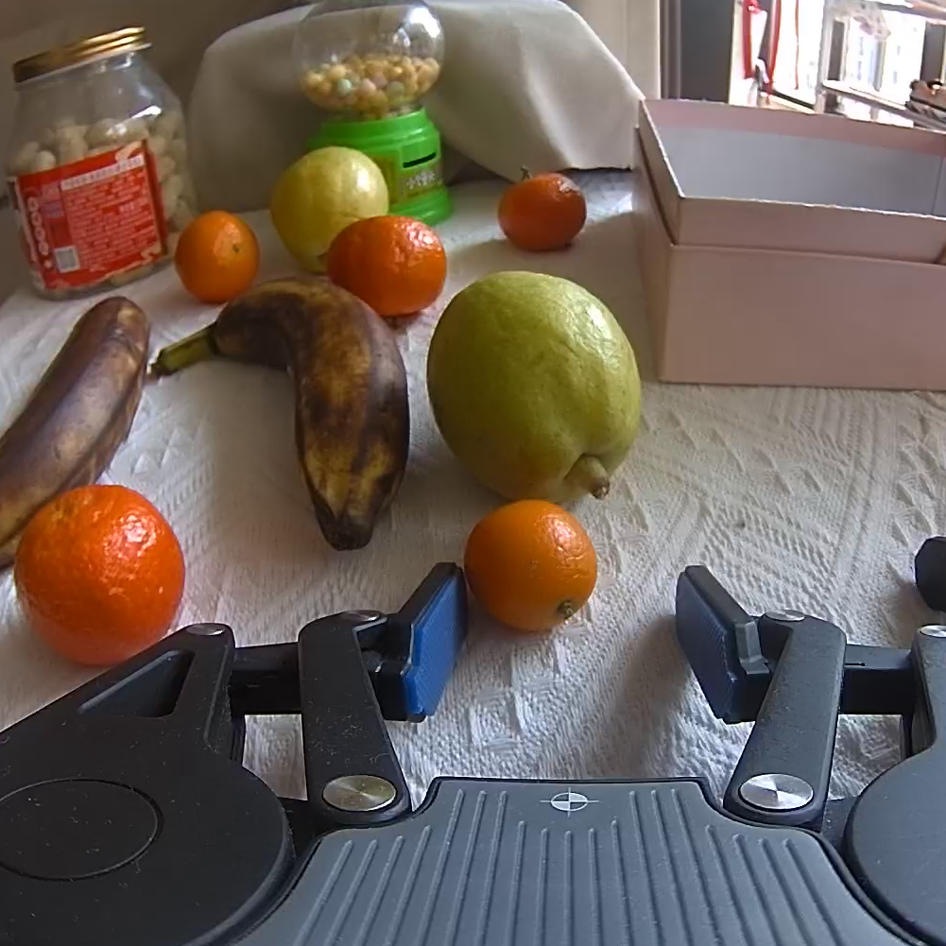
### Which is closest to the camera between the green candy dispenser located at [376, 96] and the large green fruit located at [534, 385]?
the large green fruit

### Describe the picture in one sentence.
A robot gripper faces a white cloth-covered surface with orange citrus fruits, two browned bananas, two yellow-green fruits, a jar with a gold lid, a green-based candy dispenser and an open pink box.

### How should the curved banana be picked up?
Gently, around the middle, without squeezing.

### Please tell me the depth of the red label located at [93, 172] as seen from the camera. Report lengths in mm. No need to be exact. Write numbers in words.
two hundred ninety-seven millimetres

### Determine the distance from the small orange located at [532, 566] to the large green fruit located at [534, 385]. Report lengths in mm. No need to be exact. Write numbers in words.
forty-four millimetres

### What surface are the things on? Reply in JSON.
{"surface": "textured cloth", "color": "white"}

